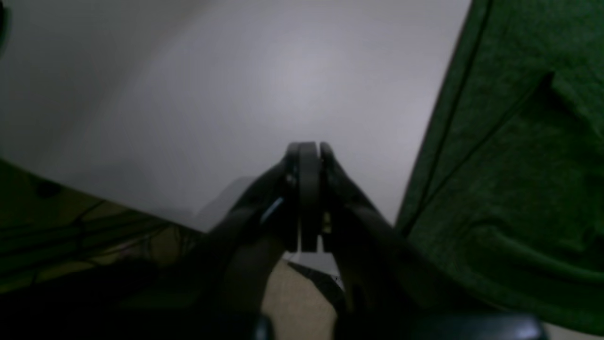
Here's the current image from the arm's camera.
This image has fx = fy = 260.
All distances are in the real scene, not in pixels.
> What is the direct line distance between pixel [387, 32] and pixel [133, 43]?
20.5 cm
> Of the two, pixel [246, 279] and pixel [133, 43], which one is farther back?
pixel [133, 43]
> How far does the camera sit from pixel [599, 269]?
17.6 cm
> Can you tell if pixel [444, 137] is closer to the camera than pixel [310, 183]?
no
